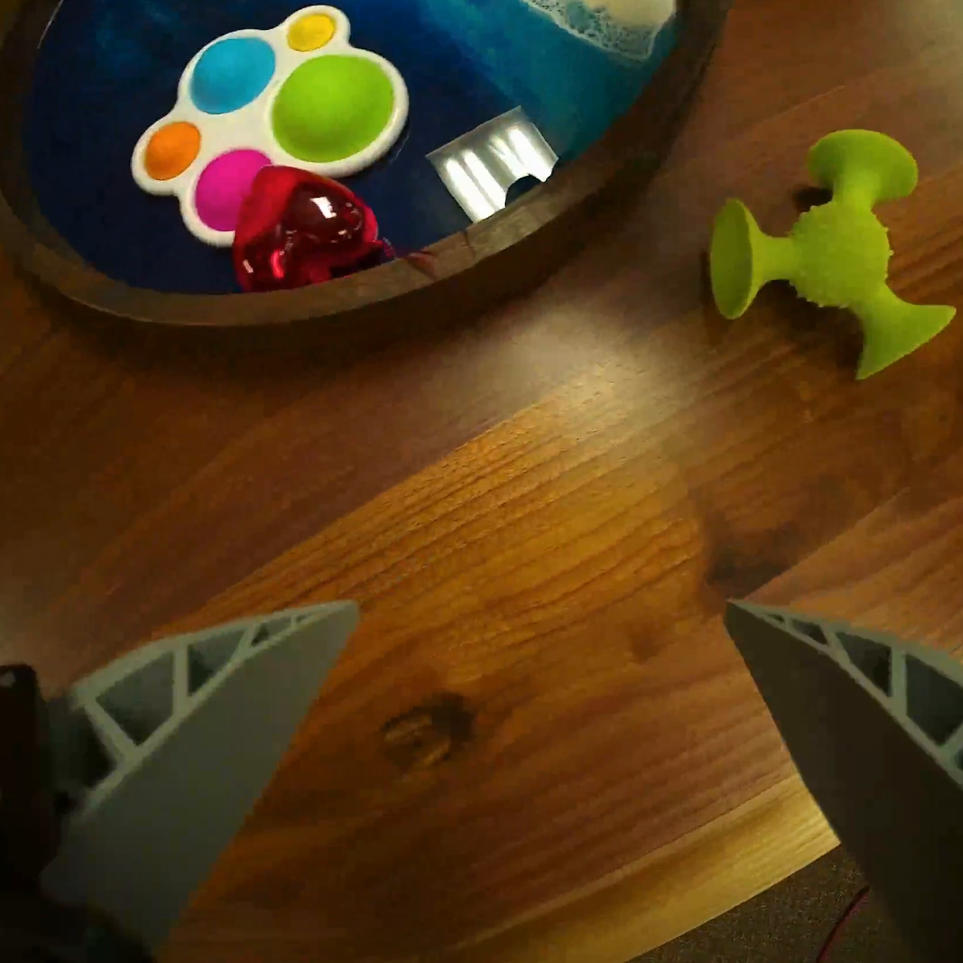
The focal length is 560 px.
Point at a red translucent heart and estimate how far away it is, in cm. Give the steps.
Location: (306, 230)
Edges: (235, 231), (374, 217)
Apparent span = sqrt((374 - 235)^2 + (231 - 217)^2) = 140 px
Physical span ≈ 6.0 cm
Distance from the camera = focal length * physical span / apparent span = 560 * 6.0 / 140 = 24.0 cm
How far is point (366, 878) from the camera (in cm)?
23.7
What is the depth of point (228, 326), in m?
0.215
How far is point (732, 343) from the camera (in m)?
0.262
